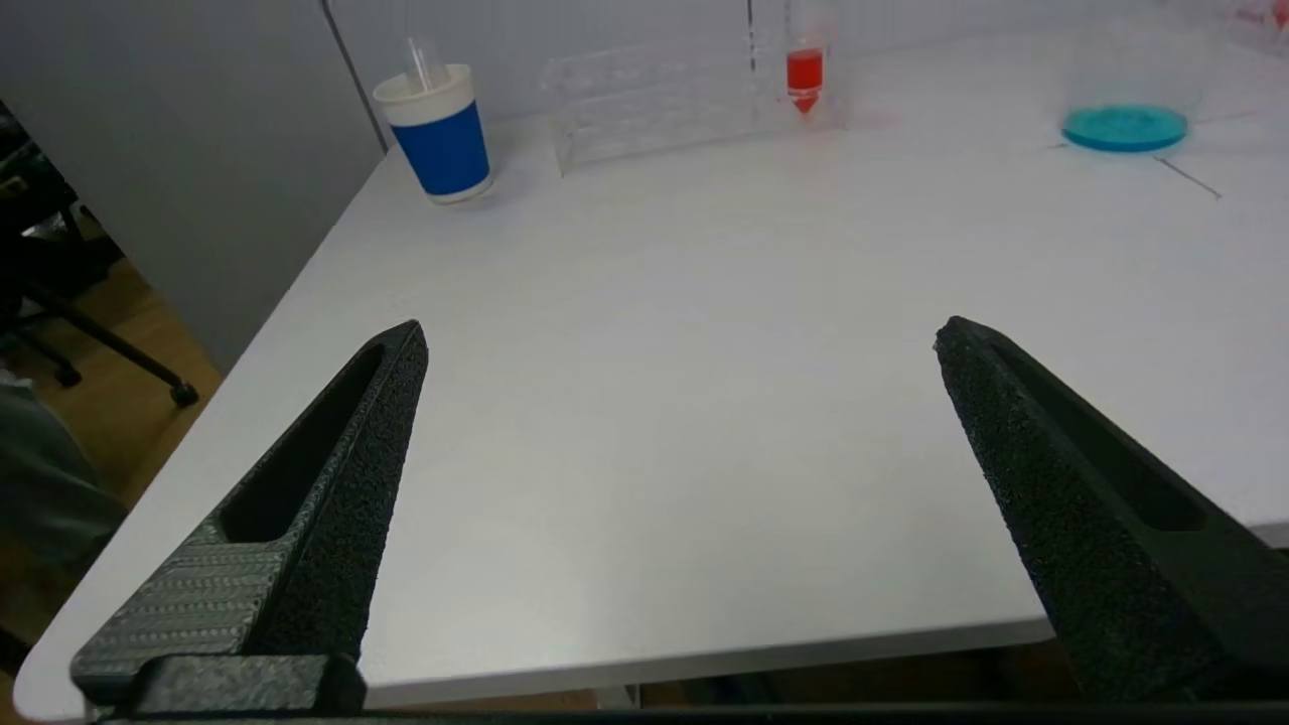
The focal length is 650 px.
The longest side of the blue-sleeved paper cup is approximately 4 in.
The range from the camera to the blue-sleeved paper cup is 20 in.
